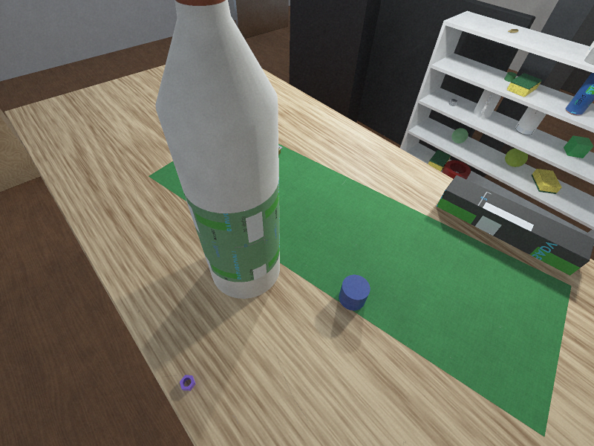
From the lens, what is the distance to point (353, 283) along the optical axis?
36.8 cm

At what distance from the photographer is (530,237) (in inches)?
16.66

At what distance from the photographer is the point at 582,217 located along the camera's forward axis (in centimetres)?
117.1

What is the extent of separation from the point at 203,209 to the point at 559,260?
0.456m

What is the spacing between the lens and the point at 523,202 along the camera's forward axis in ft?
4.690

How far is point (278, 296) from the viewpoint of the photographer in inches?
15.16

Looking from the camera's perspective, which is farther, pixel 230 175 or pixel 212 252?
pixel 212 252

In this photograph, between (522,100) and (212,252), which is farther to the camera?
(522,100)

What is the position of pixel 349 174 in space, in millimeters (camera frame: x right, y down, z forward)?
(89, -83, 536)

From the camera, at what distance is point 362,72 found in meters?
1.604

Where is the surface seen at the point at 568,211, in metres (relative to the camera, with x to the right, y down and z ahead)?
(1.024, -0.043, 1.188)

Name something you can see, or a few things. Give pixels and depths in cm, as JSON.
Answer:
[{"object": "cylinder", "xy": [354, 292], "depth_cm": 36.1}, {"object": "box", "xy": [517, 225], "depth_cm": 42.5}, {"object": "nut", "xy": [183, 381], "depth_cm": 31.7}]

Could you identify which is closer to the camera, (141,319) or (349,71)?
(141,319)

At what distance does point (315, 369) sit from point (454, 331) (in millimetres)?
168

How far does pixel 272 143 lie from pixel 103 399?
1.167m

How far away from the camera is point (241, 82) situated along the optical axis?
0.200 m

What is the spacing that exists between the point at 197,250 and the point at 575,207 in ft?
4.689

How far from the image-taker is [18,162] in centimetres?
156.1
